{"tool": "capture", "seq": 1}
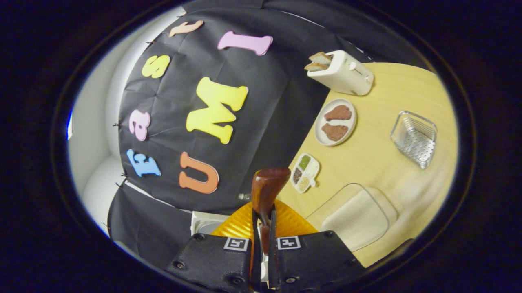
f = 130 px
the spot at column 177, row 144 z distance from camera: 70.2cm
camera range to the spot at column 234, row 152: 73.8cm
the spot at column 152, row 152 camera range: 69.0cm
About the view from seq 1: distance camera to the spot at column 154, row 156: 69.9cm
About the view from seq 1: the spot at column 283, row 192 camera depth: 64.2cm
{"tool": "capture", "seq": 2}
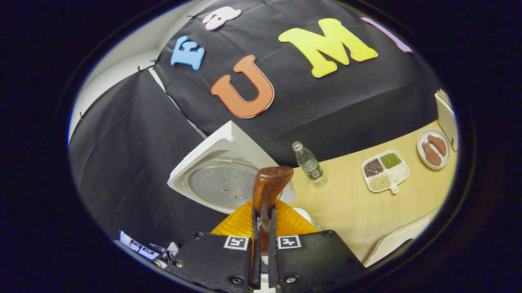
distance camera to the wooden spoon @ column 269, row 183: 9.3cm
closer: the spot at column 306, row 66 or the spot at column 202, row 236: the spot at column 202, row 236
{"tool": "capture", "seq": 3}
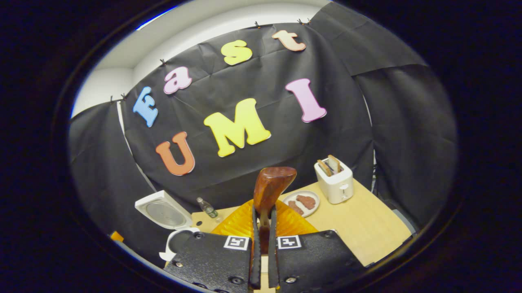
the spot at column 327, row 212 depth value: 45.9cm
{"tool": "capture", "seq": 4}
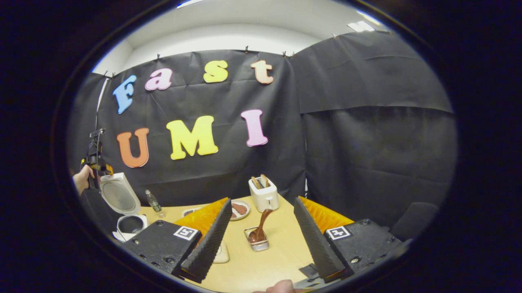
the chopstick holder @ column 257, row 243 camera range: 36.2cm
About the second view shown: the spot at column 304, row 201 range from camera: 44.1cm
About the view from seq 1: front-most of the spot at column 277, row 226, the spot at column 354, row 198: the spot at column 277, row 226
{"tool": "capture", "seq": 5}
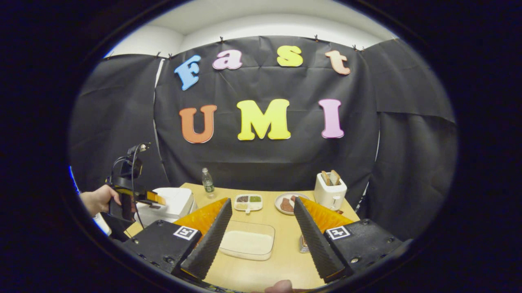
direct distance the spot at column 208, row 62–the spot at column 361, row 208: 190.2cm
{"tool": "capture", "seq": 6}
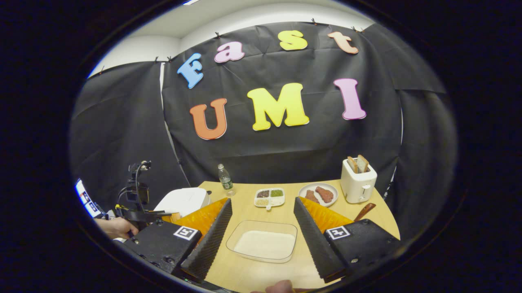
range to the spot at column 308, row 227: 8.9cm
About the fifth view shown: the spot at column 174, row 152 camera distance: 83.4cm
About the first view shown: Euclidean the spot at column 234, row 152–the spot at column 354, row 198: 63.4cm
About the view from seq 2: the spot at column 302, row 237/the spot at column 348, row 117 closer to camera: the spot at column 302, row 237
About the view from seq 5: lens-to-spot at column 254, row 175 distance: 88.9cm
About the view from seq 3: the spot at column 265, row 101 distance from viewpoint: 73.5cm
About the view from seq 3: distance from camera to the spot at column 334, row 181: 44.0cm
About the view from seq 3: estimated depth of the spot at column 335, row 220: 39.3cm
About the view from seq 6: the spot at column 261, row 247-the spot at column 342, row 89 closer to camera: the spot at column 261, row 247
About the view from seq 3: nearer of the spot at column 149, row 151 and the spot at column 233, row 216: the spot at column 233, row 216
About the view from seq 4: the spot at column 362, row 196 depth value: 63.8cm
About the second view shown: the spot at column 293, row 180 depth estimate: 58.7cm
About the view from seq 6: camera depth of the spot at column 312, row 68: 64.3cm
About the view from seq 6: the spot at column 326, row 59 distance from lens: 59.2cm
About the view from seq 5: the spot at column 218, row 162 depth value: 88.4cm
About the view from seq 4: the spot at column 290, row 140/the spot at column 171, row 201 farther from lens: the spot at column 290, row 140
